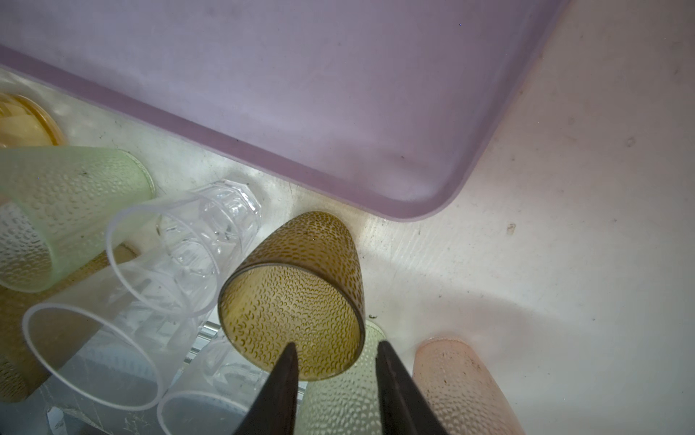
For a narrow frame that holds only half the photo, right or left, which half should go in so the pale green dimpled tumbler at <66, 187> is excluded?
A: left
B: right
Answer:
B
Would the pale green dimpled tumbler at <66, 187> be right of centre in a horizontally flipped copy of this image?
A: yes
B: no
Answer:
A
